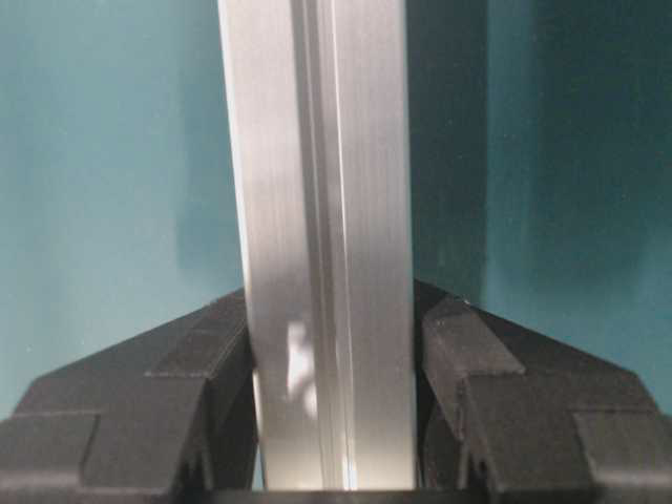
Which is closer to where the photo was taken from, the surface at (610, 26) or the surface at (61, 242)?
[A] the surface at (61, 242) [B] the surface at (610, 26)
[B] the surface at (610, 26)
Need the farther of the surface at (63, 75) and the surface at (554, 351) from the camera.
[A] the surface at (554, 351) [B] the surface at (63, 75)
[B] the surface at (63, 75)
What is the distance between the camera and the surface at (366, 460)?
[A] 231 mm [B] 119 mm
[B] 119 mm
Report the point-to-point distance between the surface at (554, 351) and the surface at (620, 326).
[A] 376 mm [B] 230 mm [C] 86 mm [D] 140 mm
[C] 86 mm
camera to the surface at (211, 133) distance pls
[A] 32 mm [B] 55 mm [C] 95 mm [D] 164 mm
[D] 164 mm
What is the Euclidean distance between the surface at (61, 242) and the surface at (366, 460)?
[A] 449 mm [B] 214 mm [C] 943 mm [D] 102 mm
[D] 102 mm
